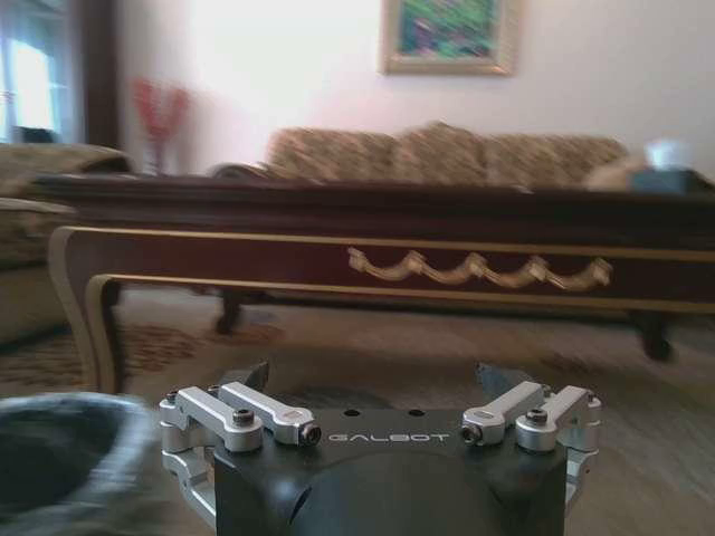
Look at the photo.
depth of the point at <241, 155>
(in inches) 116.1 inches
Could you check which is nearer to the camera, the point at <361, 240> or the point at <587, 325>? the point at <361, 240>
Find the distance between the point at <241, 217> and the camera. (in inches) 32.2 inches
Ranking the point at <399, 270> and the point at <169, 156> by distance from the camera, which comes out farther? the point at <169, 156>
For this image, determine the depth of the point at <555, 239>. (in inches) 30.2 inches
what's the real distance the point at <555, 239> to the point at <361, 240>
(in inches) 13.5 inches
